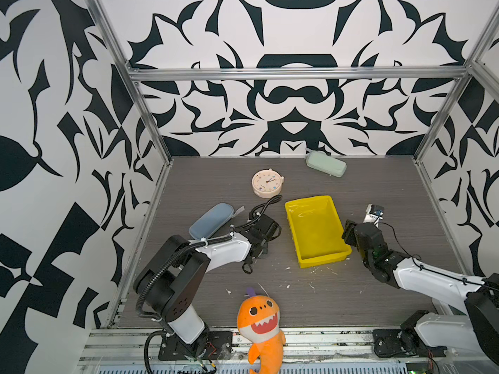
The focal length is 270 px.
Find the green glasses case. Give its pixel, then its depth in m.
(335, 167), 1.168 m
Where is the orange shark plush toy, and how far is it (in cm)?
(258, 317), 71.9 cm
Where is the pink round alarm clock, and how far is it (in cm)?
(267, 183), 110.7 cm
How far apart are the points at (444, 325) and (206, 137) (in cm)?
106.6
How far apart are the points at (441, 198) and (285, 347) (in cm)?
85.6
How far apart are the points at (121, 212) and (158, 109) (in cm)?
43.2
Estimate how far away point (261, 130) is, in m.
1.162
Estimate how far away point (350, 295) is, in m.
0.850
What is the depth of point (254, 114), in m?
1.116
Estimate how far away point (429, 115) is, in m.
1.117
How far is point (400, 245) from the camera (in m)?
0.778
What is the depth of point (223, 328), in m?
0.793
